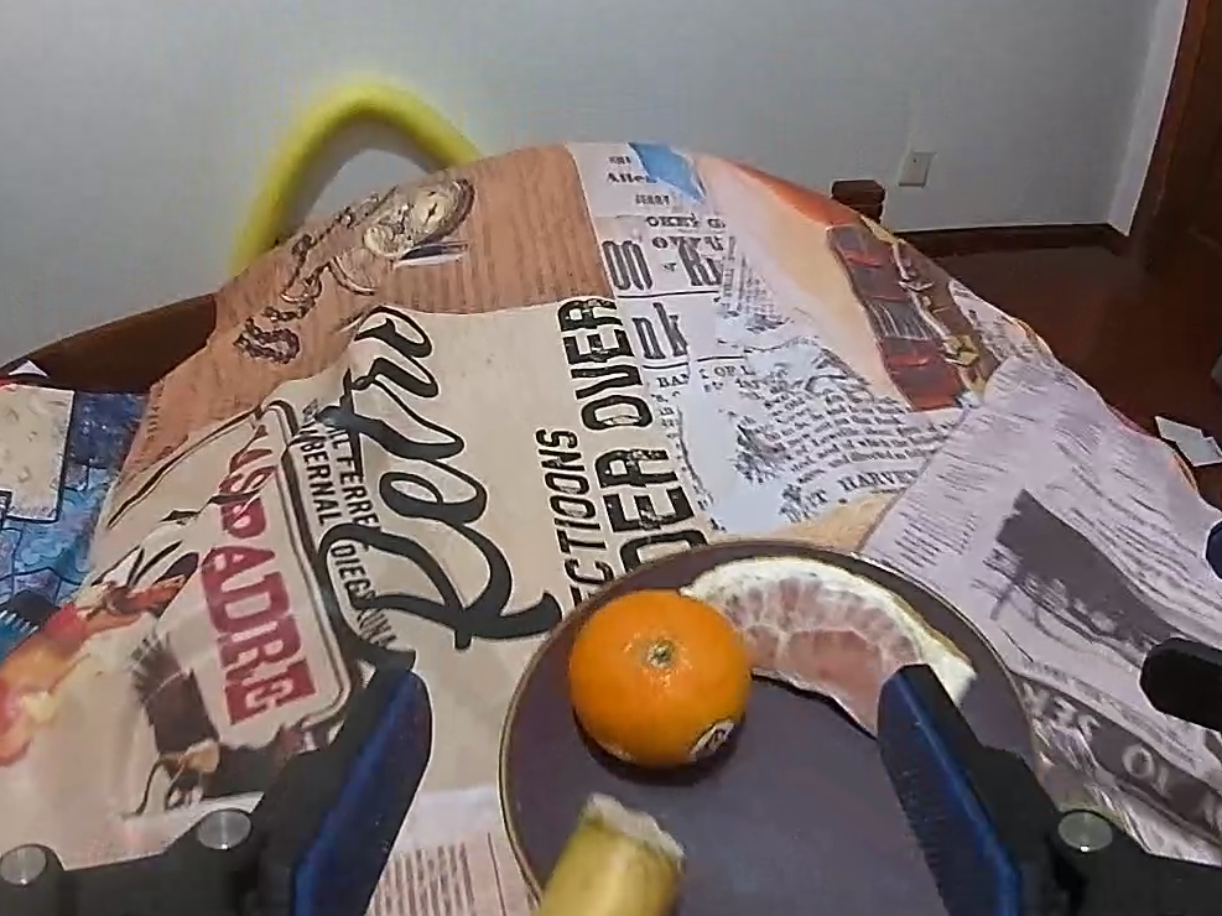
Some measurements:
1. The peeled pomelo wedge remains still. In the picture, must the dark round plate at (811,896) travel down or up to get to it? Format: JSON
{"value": "up"}
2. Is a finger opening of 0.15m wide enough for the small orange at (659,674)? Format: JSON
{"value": true}
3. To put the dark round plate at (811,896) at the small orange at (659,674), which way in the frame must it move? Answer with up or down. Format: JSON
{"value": "up"}
